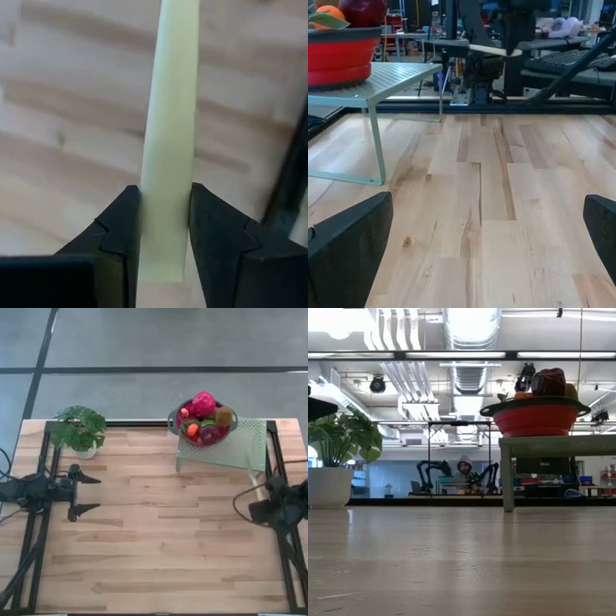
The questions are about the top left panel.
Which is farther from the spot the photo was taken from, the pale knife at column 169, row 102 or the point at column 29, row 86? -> Of the pale knife at column 169, row 102 and the point at column 29, row 86, the more remote from the camera is the point at column 29, row 86.
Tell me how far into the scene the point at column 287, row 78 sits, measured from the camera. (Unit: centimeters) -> The depth of the point at column 287, row 78 is 24.1 centimeters.
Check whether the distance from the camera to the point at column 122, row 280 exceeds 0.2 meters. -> No
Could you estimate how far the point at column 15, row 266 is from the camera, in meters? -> In camera coordinates, the point at column 15, row 266 has a depth of 0.034 meters.
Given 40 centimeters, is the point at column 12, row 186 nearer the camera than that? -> Yes
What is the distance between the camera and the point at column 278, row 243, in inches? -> The camera is separated from the point at column 278, row 243 by 2.5 inches.
